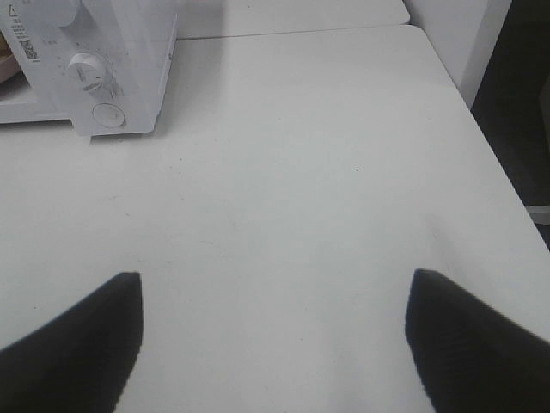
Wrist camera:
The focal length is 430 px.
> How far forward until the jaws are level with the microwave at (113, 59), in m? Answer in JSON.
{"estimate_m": 0.372}
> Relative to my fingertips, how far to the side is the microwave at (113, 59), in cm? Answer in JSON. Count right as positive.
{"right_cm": -16.1}
